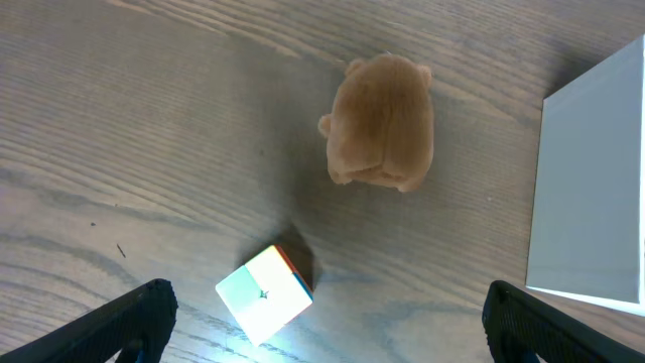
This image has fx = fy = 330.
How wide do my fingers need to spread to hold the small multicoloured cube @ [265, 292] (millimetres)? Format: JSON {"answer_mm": 50}
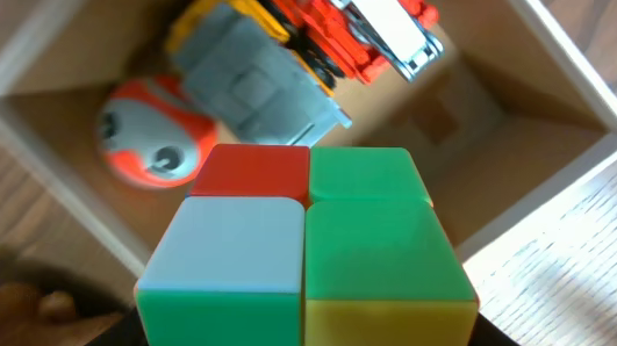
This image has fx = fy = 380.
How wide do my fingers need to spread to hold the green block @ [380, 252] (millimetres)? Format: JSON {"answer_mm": 25}
